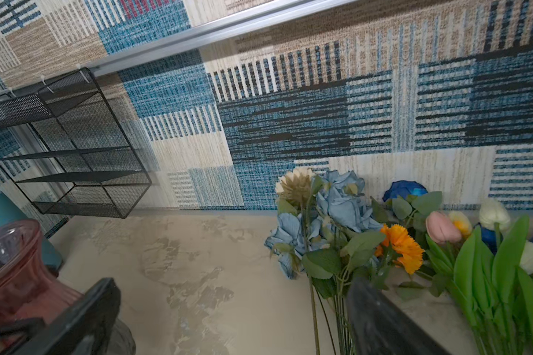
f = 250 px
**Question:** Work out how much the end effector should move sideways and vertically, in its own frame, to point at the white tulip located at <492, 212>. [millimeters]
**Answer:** 365 millimeters right, 137 millimeters down

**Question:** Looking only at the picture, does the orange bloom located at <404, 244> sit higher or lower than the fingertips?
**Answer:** higher

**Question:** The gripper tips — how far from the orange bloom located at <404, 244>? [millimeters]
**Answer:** ~353 millimeters

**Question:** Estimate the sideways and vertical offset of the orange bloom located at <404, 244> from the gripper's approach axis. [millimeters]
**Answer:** 238 millimeters right, 171 millimeters down

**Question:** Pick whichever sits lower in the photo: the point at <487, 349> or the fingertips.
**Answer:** the point at <487, 349>

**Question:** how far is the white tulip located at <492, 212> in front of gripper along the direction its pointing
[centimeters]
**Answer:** ~21.9 centimeters

